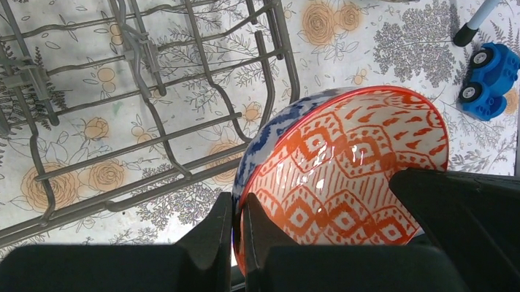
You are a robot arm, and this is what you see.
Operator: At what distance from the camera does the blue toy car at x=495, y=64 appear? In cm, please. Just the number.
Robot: 39.9
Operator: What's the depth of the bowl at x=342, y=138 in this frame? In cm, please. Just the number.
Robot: 18.1
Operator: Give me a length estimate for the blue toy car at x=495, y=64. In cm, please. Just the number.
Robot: 9.5
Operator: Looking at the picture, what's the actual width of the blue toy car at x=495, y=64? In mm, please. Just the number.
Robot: 51
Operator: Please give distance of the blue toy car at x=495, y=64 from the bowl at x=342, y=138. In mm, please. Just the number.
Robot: 360
